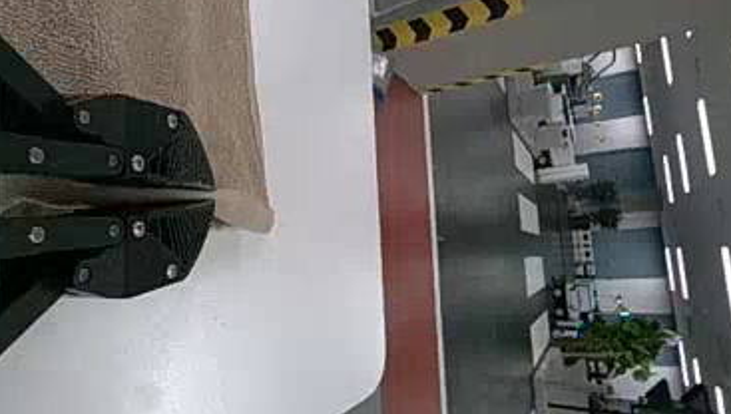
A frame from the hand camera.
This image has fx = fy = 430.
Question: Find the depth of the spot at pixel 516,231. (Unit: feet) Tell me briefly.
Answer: Roughly 19.4 ft.

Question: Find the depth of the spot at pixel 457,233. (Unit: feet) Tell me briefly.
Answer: Roughly 11.8 ft.

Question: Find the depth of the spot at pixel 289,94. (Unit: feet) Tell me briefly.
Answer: Roughly 1.1 ft.

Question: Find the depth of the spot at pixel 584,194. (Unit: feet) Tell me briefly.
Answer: Roughly 44.0 ft.

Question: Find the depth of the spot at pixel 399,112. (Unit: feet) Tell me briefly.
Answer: Roughly 9.3 ft.

